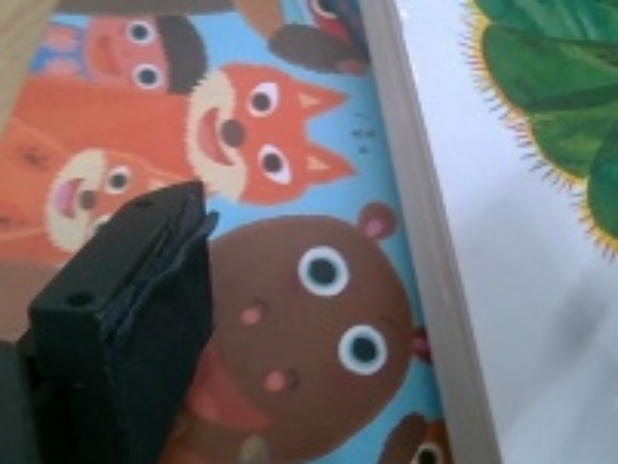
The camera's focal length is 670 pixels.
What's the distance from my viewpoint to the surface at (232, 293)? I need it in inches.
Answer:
roughly 4.7 inches
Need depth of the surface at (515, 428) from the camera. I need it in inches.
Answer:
roughly 3.9 inches
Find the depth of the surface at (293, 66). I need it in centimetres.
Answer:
roughly 13.7 centimetres
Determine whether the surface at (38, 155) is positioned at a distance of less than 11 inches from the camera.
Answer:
yep
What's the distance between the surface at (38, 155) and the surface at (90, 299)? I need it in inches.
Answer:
roughly 2.4 inches
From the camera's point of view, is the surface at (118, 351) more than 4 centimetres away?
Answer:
yep
